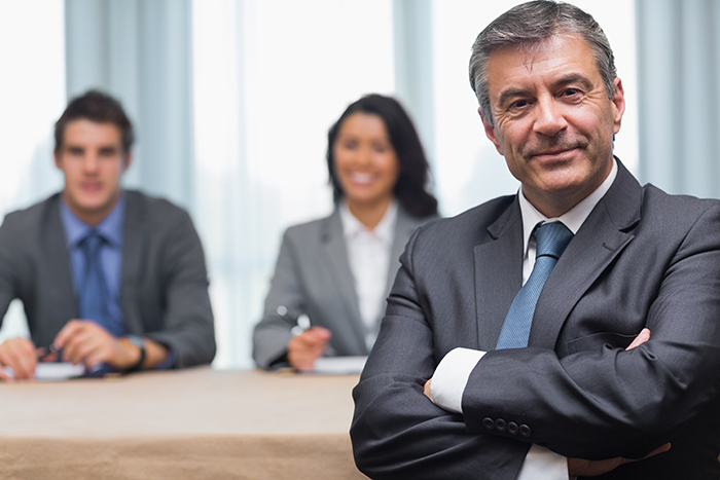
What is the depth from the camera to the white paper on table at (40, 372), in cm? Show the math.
Edge pixels: (4, 371), (85, 371)
Real span across the line of sight ≈ 23.6 cm
Apparent span = 85 - 4 = 81 px
Focal length ≈ 720 px
Distance = focal length × real span / apparent span = 720 × 23.6 / 81 = 209.8 cm
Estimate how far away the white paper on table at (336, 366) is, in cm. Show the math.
Edge pixels: (313, 366), (365, 364)
Real span across the line of sight ≈ 14.9 cm
Apparent span = √((365 - 313)² + (366 - 364)²) = 52 px
Distance = focal length × real span / apparent span = 720 × 14.9 / 52 = 206.3 cm
